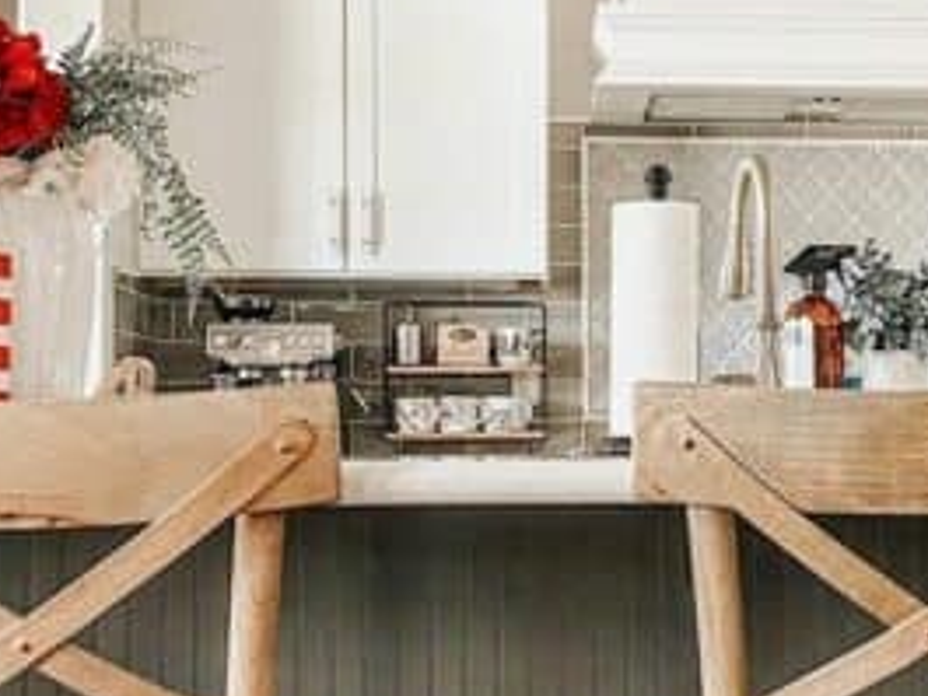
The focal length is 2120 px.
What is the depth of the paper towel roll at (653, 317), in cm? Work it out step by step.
Endpoints: (631, 202), (628, 439)
Real size ≈ 27.8 cm
Size in pixels = √((631 - 628)² + (439 - 202)²) = 237 px
Depth = focal length · real size / size in pixels = 2120 · 27.8 / 237 = 248.7 cm
